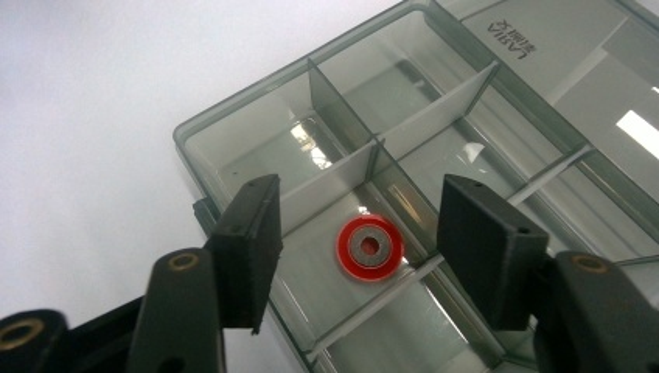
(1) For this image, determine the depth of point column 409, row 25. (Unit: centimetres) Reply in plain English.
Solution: From the viewpoint of this photo, point column 409, row 25 is 16.7 cm away.
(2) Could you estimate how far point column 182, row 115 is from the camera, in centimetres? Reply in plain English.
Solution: In camera coordinates, point column 182, row 115 has a depth of 18.2 cm.
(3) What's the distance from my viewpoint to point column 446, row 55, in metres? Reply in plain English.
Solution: Point column 446, row 55 lies at roughly 0.190 m from the camera.
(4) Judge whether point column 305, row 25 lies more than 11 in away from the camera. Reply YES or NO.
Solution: NO.
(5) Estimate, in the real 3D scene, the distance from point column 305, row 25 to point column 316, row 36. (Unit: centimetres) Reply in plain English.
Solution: distance from point column 305, row 25 to point column 316, row 36 is roughly 1.1 cm
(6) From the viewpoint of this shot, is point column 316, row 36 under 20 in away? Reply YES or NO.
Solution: YES.
